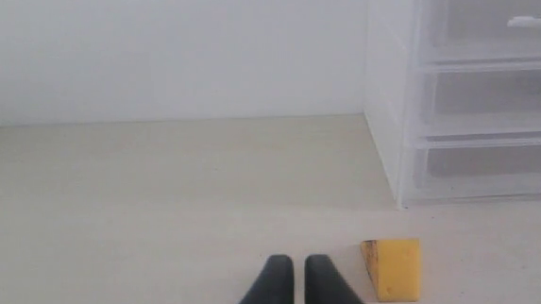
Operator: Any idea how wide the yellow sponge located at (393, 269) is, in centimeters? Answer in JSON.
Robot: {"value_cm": 4.4}
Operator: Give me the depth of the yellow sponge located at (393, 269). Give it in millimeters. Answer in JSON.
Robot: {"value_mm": 359}
